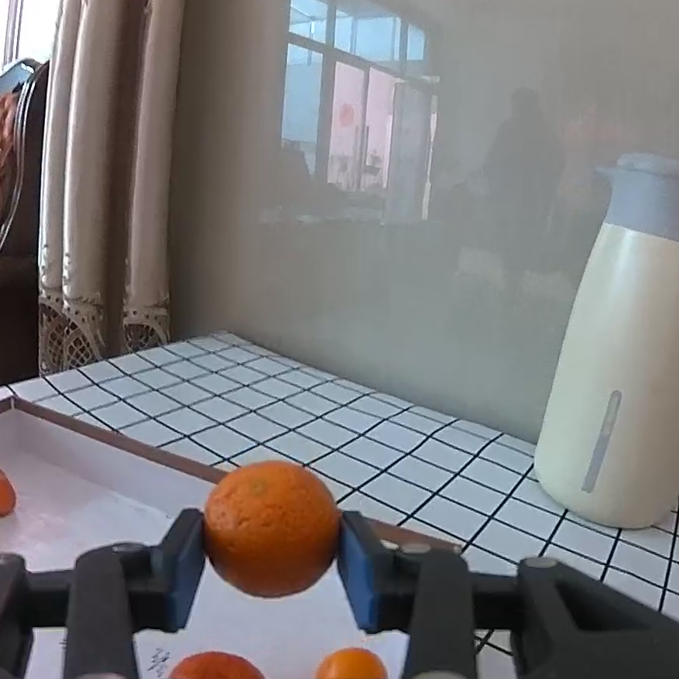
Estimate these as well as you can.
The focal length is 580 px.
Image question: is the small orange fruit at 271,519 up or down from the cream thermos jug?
Down
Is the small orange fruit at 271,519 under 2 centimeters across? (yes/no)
No
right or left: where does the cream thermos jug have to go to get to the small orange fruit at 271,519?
Left
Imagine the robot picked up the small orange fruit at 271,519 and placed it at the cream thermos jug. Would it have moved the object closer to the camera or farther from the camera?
Farther
